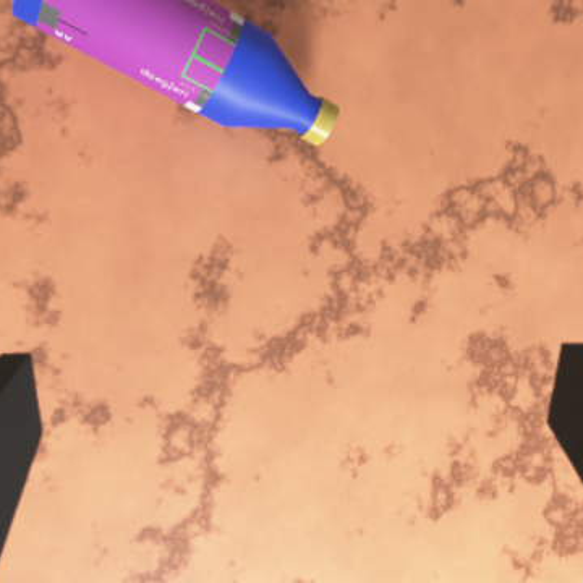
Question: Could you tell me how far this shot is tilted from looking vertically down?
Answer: 21 degrees.

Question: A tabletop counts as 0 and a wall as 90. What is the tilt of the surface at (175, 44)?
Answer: 19 degrees.

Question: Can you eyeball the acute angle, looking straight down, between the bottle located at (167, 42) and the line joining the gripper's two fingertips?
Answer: 26 degrees.

